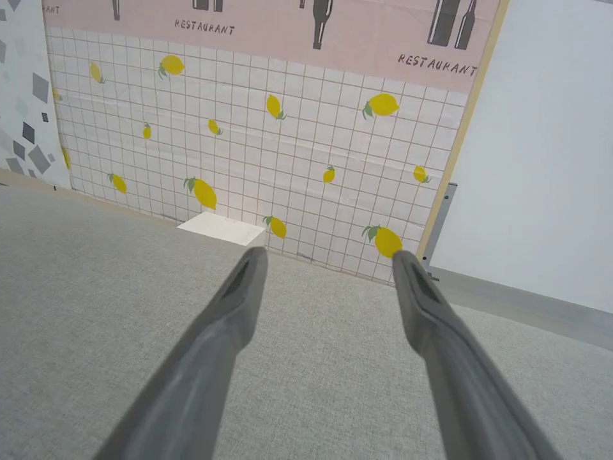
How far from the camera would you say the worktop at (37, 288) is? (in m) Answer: 0.299 m
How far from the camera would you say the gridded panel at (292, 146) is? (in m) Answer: 0.859 m
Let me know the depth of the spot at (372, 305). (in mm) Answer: 360 mm
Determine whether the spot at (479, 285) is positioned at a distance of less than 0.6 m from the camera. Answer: no
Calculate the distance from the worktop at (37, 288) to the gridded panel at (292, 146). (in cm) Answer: 66.3 cm
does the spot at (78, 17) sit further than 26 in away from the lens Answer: yes
